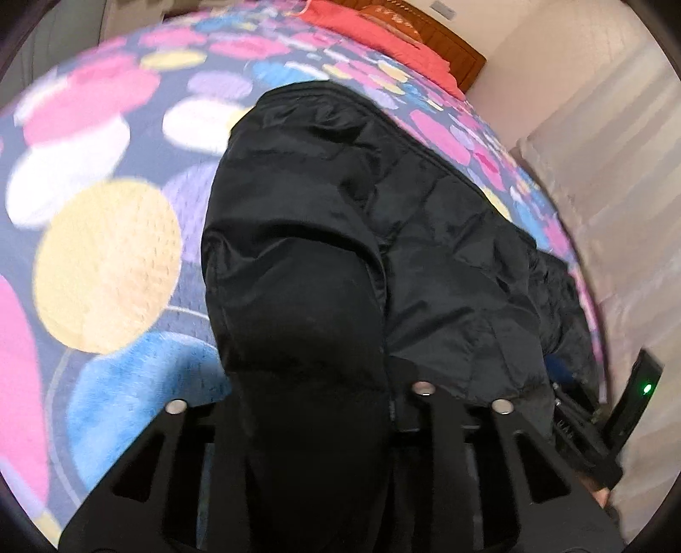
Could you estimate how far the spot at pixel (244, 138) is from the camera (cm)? Its depth is about 13.1 centimetres.
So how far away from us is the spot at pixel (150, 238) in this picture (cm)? 11.3 centimetres, roughly.
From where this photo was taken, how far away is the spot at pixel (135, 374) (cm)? It's roughly 8.5 centimetres from the lens.
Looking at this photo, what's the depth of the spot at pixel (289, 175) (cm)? It's roughly 12.1 centimetres from the lens.
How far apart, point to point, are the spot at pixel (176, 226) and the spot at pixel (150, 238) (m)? Close to 0.017 metres.
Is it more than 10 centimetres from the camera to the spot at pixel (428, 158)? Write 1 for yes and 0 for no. 1
